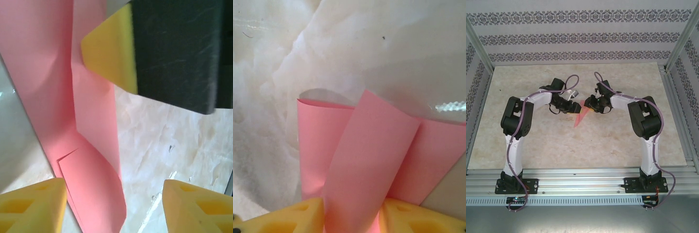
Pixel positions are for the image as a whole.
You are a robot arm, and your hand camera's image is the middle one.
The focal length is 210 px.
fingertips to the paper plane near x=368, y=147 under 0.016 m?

no

